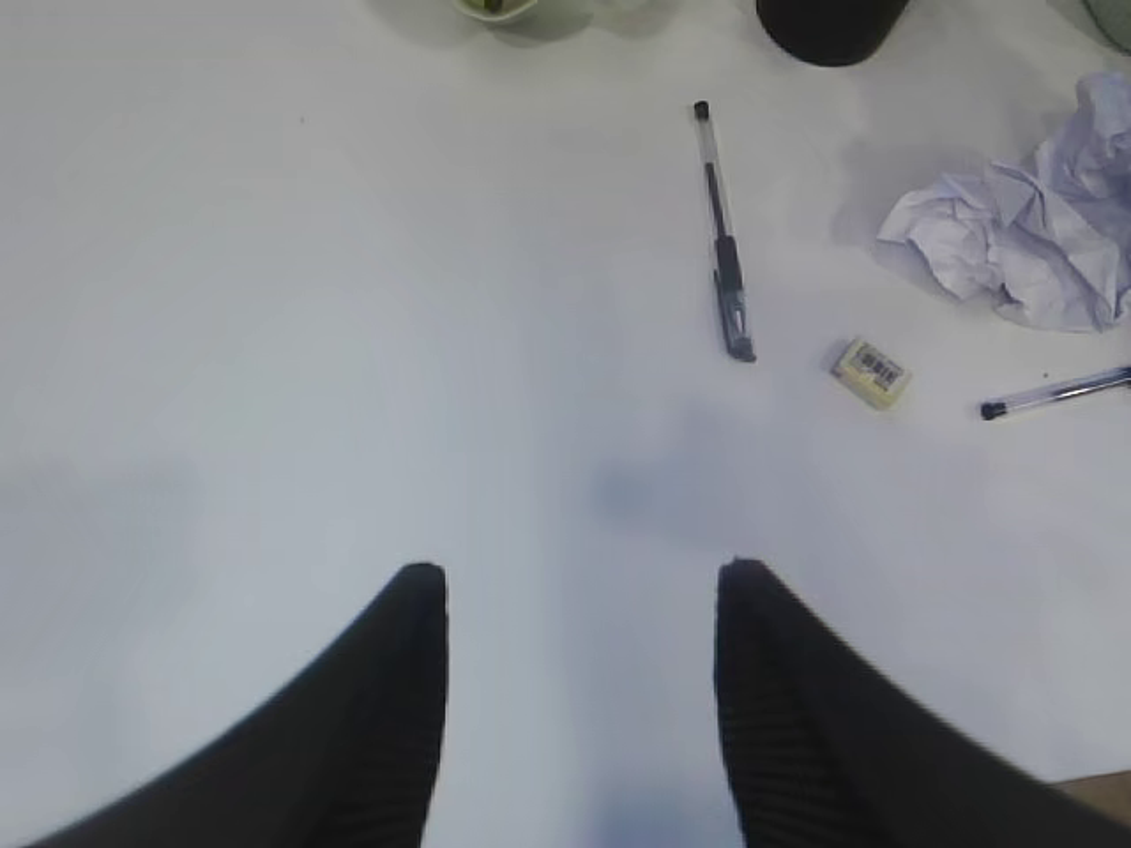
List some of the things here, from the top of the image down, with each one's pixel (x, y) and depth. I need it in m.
1. crumpled white paper: [1050, 244], 0.431 m
2. clear black pen: [727, 267], 0.437 m
3. small beige eraser: [861, 368], 0.423 m
4. clear black pen: [1054, 393], 0.442 m

